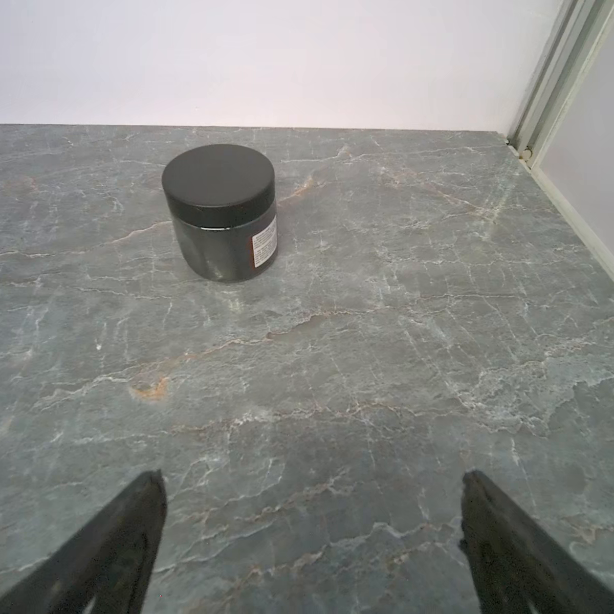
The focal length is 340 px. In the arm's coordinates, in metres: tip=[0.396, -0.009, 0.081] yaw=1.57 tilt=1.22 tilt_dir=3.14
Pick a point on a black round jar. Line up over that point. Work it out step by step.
Black round jar: pixel (220, 213)
Spot straight below the gripper: (308, 547)
Error right in the image ~ -0.051 m
Error up in the image ~ 0.139 m
Image right, in the arm's axes = (cos(yaw), sin(yaw)) = (cos(1.57), sin(1.57)) = (0.001, 1.000)
Image up, in the arm's axes = (-sin(yaw), cos(yaw)) = (-1.000, 0.001)
Move = error right * image right + error up * image up = -0.051 * (0.001, 1.000) + 0.139 * (-1.000, 0.001) = (-0.139, -0.051) m
Target = tip + move = (0.396, -0.009) + (-0.139, -0.051) = (0.257, -0.060) m
Distance to move = sqrt((-0.139)**2 + (-0.051)**2) = 0.148 m
Lined up before the move (within 0.02 m)? 0.148 >= 0.02, so no
